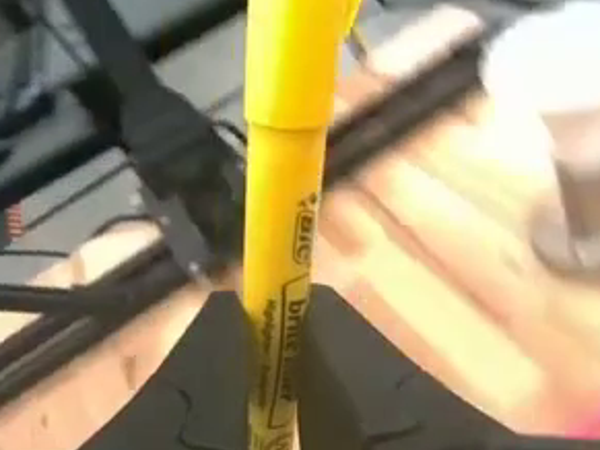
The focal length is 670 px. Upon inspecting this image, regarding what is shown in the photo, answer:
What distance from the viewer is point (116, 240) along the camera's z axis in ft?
2.561

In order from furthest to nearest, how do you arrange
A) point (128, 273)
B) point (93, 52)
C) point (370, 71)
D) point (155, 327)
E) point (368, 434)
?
1. point (370, 71)
2. point (128, 273)
3. point (155, 327)
4. point (93, 52)
5. point (368, 434)

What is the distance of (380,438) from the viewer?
6.4 centimetres

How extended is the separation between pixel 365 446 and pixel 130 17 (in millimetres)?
958

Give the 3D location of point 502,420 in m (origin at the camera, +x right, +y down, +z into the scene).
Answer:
(0.128, 0.126, 0.462)

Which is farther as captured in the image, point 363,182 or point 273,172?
point 363,182

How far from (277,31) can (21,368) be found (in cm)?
67.5

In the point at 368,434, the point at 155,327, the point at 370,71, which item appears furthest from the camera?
the point at 370,71

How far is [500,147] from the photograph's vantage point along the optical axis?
65.7cm

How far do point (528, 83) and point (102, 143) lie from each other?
2.156 ft

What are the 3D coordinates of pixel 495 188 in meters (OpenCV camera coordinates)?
(0.168, -0.032, 0.620)

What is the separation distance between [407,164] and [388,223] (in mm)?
85

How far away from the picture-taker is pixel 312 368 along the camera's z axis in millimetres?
86

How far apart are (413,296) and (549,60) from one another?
0.213 m

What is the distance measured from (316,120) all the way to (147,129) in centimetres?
53.3

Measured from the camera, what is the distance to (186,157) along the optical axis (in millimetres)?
616

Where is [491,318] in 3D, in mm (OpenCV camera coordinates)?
(138, 69, 523)

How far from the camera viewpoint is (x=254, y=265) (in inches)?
3.68

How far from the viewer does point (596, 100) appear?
415 millimetres

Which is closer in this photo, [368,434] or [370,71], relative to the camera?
[368,434]

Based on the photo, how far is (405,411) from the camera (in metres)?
0.069

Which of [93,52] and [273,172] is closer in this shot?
[273,172]

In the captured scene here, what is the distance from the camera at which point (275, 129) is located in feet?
0.268
